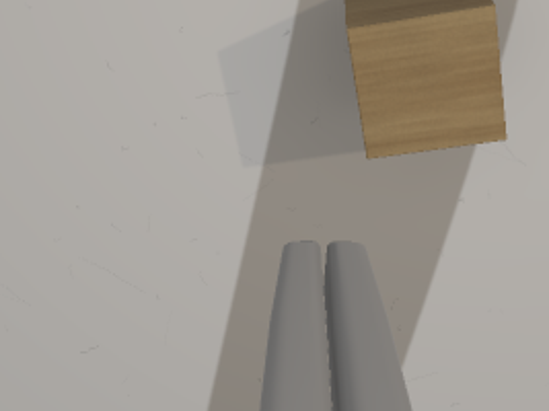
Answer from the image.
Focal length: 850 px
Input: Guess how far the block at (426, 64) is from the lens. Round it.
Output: approx. 0.20 m
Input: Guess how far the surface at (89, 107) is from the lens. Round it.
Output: approx. 0.25 m
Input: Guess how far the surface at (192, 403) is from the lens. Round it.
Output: approx. 0.30 m
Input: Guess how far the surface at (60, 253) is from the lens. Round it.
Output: approx. 0.27 m
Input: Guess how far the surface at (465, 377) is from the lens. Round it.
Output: approx. 0.29 m
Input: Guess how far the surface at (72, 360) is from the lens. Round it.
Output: approx. 0.29 m
